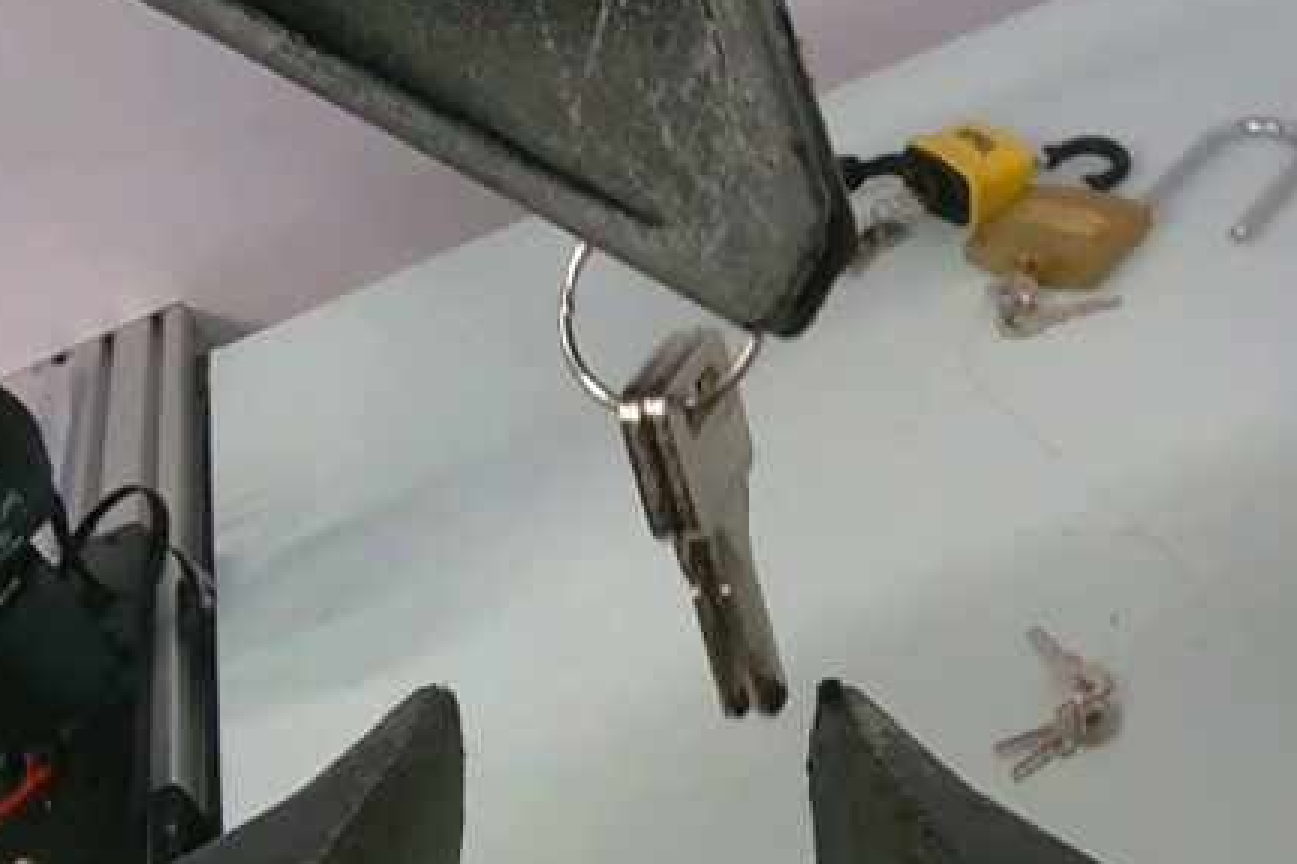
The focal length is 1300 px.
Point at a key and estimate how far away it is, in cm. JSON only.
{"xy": [687, 438], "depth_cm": 12.1}
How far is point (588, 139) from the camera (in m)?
0.114
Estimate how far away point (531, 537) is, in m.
0.487
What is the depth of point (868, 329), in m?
0.517
